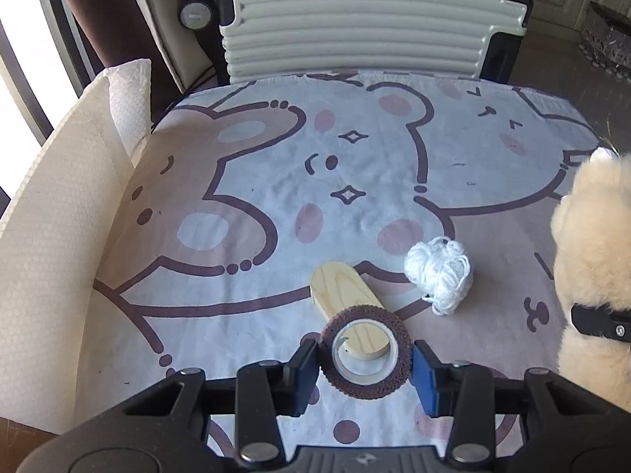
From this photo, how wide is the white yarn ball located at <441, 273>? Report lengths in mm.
roughly 54 mm
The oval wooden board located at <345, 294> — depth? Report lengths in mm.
roughly 303 mm
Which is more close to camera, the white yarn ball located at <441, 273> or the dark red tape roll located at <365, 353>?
the dark red tape roll
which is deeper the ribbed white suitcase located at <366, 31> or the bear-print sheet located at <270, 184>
the ribbed white suitcase
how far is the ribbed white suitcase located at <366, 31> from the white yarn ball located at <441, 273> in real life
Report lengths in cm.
roughly 39.3 cm
